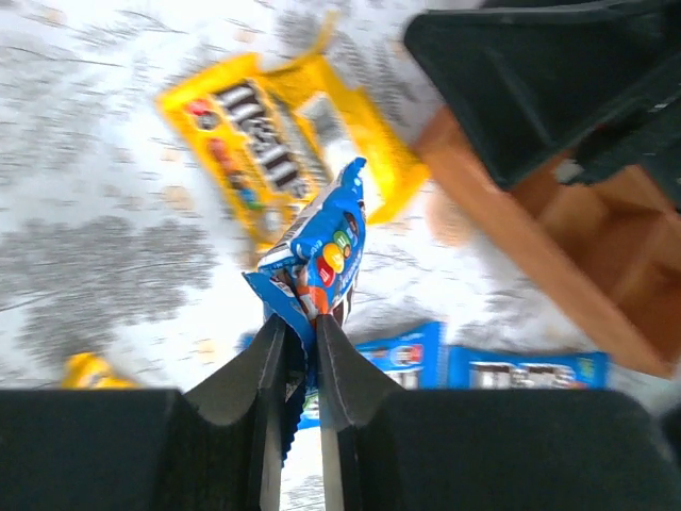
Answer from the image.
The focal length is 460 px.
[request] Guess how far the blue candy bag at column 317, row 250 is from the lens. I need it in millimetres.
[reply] 143 millimetres
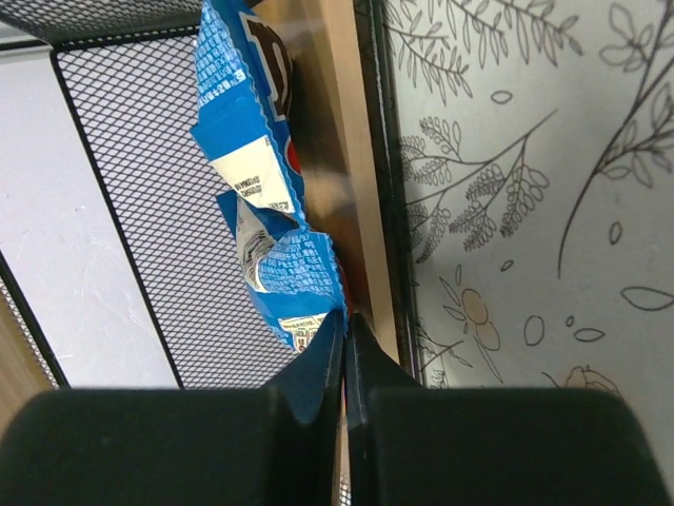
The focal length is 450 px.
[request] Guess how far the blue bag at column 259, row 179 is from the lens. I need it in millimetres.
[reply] 131 millimetres
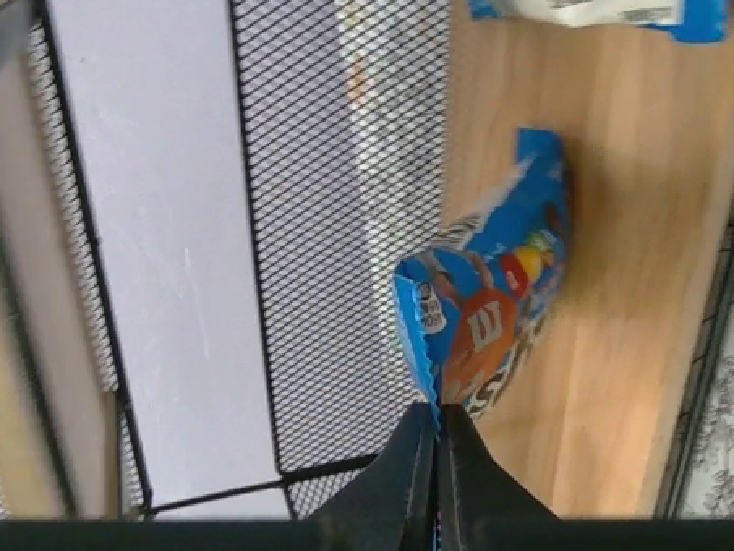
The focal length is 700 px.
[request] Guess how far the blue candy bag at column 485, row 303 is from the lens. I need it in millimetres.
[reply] 151 millimetres
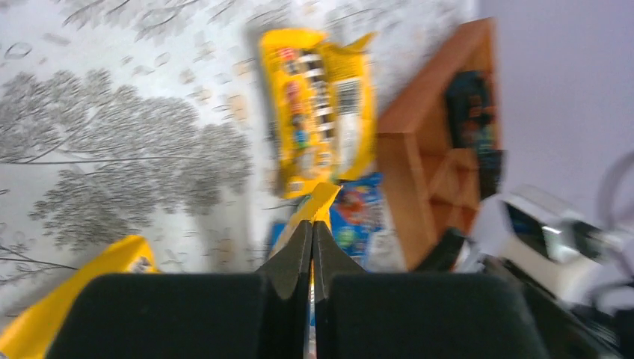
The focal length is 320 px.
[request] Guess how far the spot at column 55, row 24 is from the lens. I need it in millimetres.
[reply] 140 millimetres
